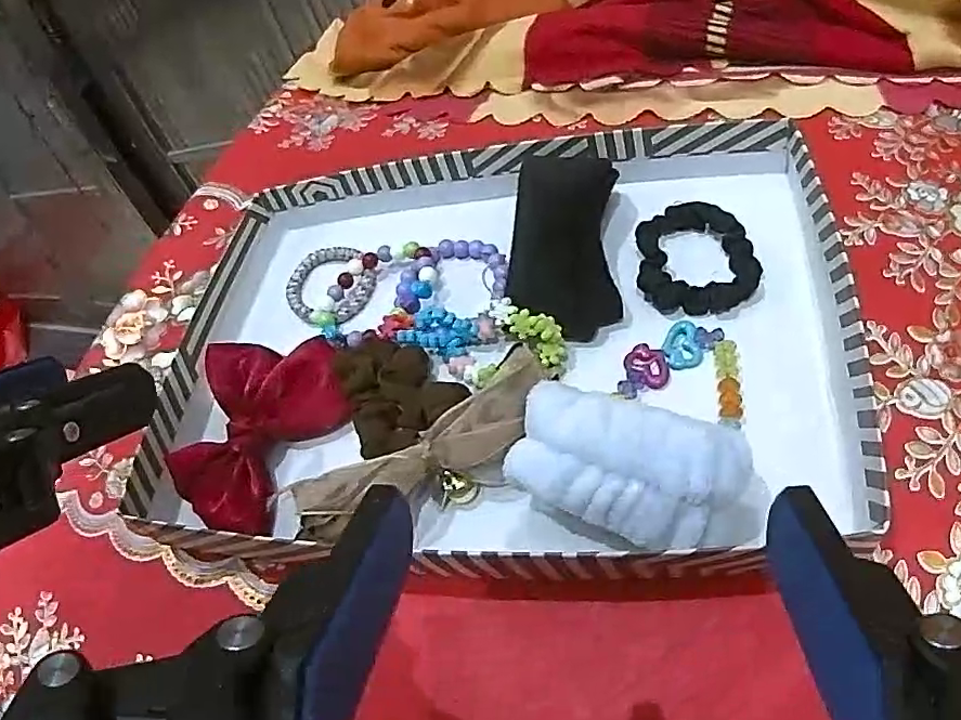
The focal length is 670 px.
**Question:** If motion from the black scrunchie at (666, 296)'s position to the brown scrunchie at (395, 403)'s position continued one more equal step, would it end up to the left or right of the brown scrunchie at (395, 403)?
**Answer:** left

**Question:** If a scanner read the photo column by column starting from the left, which would it reach first: the black scrunchie at (666, 296) or the red velvet bow?
**Answer:** the red velvet bow

**Question:** Turned upside down by a half turn, would the image show the red velvet bow in its right half?
**Answer:** yes

